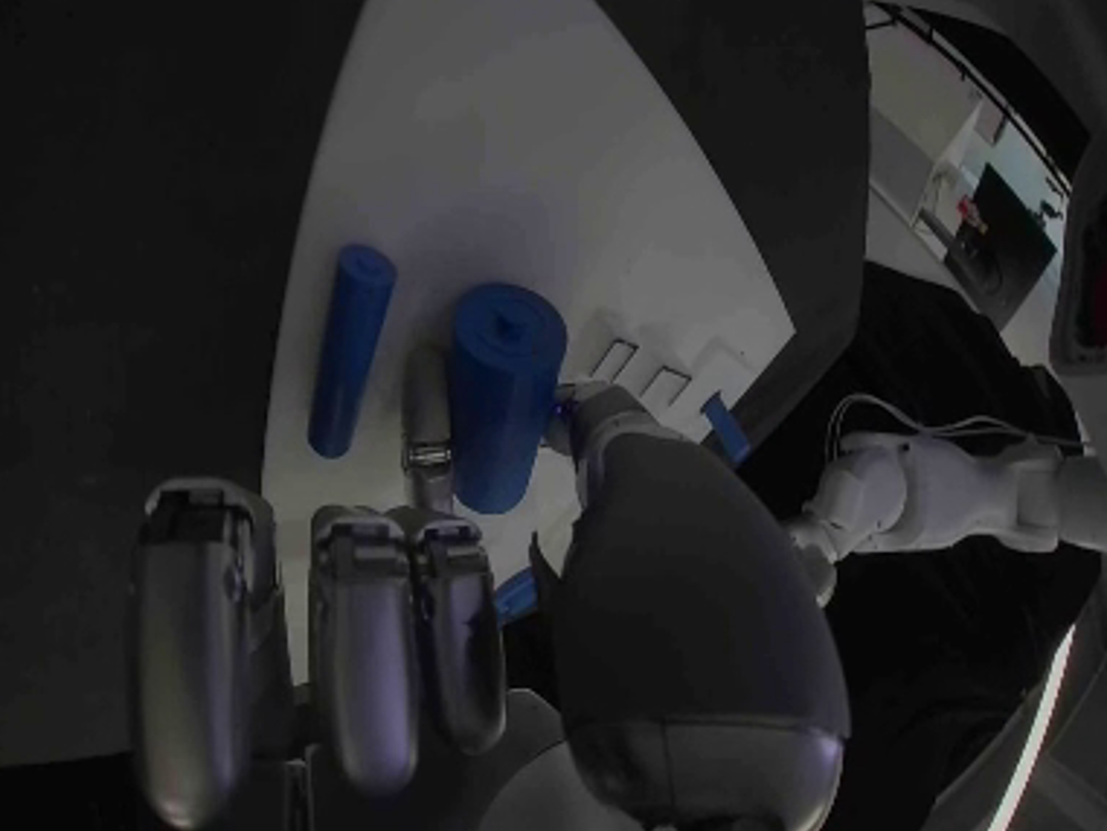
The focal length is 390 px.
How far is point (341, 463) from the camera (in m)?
0.138
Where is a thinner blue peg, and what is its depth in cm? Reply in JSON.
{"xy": [350, 347], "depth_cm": 8.8}
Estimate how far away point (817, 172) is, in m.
0.144
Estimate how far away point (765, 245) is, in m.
0.169
